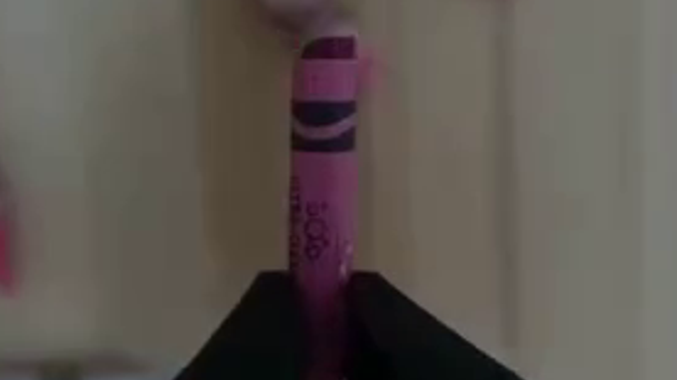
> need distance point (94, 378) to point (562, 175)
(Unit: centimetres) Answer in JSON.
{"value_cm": 8.3}
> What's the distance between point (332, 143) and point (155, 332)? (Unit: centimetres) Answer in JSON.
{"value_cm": 4.9}
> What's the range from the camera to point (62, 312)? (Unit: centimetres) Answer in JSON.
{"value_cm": 12.4}
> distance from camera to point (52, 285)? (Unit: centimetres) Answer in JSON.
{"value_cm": 12.3}
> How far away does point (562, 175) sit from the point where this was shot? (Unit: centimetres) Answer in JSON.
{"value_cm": 13.6}
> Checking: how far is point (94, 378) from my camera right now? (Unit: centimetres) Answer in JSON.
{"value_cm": 12.6}
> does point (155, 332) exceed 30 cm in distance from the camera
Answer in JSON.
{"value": false}
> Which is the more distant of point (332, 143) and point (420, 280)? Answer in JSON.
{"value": "point (420, 280)"}
